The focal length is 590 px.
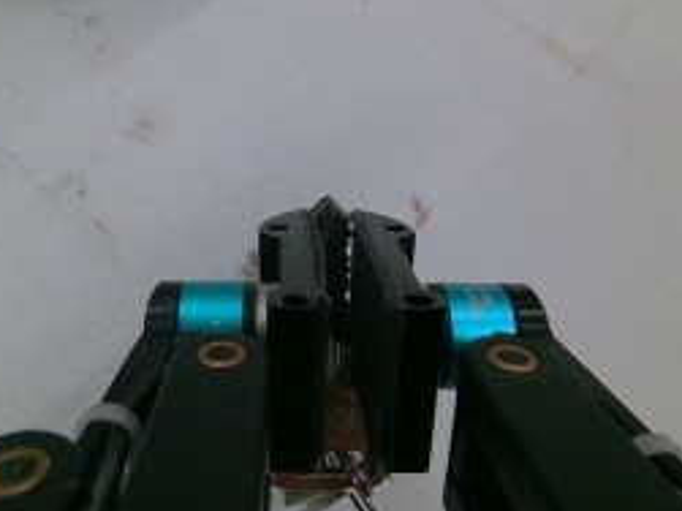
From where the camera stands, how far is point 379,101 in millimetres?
228

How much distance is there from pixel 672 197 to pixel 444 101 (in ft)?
0.295

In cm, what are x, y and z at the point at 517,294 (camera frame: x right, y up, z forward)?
(2.6, -0.6, 9.1)

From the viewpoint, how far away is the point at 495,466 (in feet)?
0.219

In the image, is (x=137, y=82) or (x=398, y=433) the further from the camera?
(x=137, y=82)

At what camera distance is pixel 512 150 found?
228 millimetres

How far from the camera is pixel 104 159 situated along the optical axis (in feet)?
0.690

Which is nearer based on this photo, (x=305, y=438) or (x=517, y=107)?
(x=305, y=438)

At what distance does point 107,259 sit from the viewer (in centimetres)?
19.9

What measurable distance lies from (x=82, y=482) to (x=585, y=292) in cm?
19.4

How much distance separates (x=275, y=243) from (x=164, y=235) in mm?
105

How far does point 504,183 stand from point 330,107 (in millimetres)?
71

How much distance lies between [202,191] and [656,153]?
0.560 feet

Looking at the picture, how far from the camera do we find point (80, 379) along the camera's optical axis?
0.187m

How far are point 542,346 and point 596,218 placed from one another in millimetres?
162

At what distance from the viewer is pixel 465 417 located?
0.076 metres

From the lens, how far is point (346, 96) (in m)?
0.228

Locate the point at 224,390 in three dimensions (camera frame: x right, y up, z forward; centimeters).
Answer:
(-1.3, -1.5, 6.6)

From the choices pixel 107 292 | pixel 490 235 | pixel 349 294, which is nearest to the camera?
pixel 349 294

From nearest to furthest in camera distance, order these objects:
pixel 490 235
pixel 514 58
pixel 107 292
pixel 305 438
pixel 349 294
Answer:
pixel 305 438 → pixel 349 294 → pixel 107 292 → pixel 490 235 → pixel 514 58

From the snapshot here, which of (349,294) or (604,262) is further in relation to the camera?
(604,262)

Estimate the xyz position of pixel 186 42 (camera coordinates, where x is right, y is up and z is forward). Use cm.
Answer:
(-6.2, 8.6, 22.8)

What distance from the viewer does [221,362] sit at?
7.1 cm
